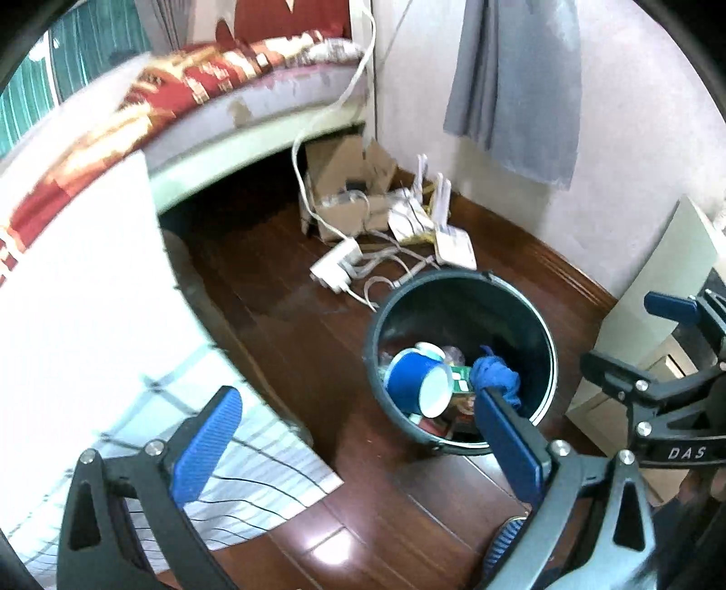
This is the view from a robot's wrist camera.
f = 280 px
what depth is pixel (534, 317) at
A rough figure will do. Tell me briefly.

I'd say 31 centimetres.

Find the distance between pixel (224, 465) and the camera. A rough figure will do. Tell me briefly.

Close to 20 centimetres.

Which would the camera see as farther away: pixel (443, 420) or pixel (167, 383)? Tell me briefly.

The more distant is pixel (443, 420).

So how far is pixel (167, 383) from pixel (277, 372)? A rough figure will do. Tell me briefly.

Just about 46 centimetres.

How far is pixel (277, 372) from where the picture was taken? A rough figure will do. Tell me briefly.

56 centimetres or so.

